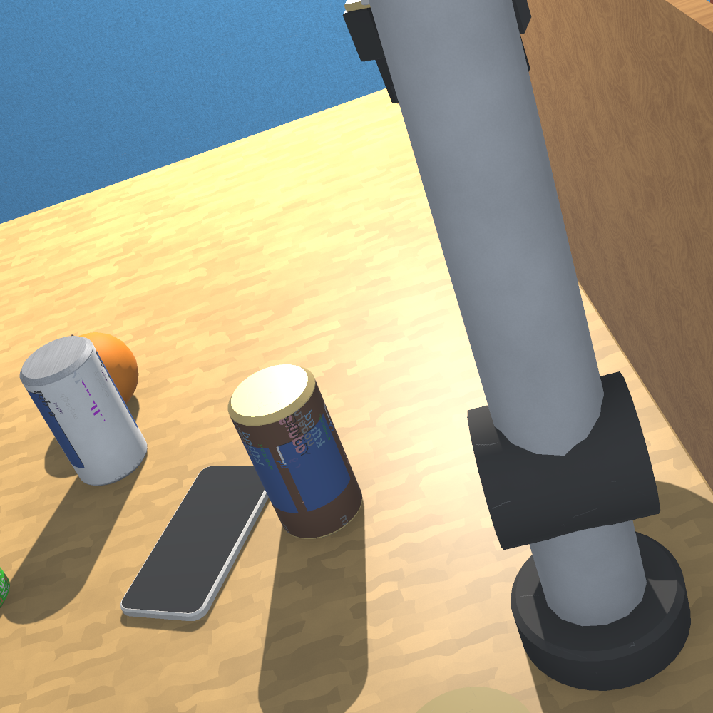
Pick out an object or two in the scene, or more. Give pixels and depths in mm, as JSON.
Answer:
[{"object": "can", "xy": [296, 450], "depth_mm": 751}]

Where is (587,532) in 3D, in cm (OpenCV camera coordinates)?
(12.4, 9.5, 57.7)

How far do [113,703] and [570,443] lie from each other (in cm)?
38.5

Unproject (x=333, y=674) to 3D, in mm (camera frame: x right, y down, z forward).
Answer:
(-15, 206, 695)

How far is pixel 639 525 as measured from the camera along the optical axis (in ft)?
2.35

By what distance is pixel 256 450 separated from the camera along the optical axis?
756 mm

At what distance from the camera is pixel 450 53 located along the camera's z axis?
0.45 metres

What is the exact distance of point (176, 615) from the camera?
77.3 cm

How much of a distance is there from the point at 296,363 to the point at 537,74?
577 millimetres

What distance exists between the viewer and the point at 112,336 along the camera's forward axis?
1.02 meters

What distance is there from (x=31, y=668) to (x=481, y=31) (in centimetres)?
57.4

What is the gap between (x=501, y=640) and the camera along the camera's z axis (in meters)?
0.68

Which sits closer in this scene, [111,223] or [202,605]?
[202,605]

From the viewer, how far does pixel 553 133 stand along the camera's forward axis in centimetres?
137.5

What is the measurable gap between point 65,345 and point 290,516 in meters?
0.27

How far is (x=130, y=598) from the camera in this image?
31.52 inches

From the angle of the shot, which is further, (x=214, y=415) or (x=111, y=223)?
(x=111, y=223)

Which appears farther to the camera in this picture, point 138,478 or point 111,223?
point 111,223
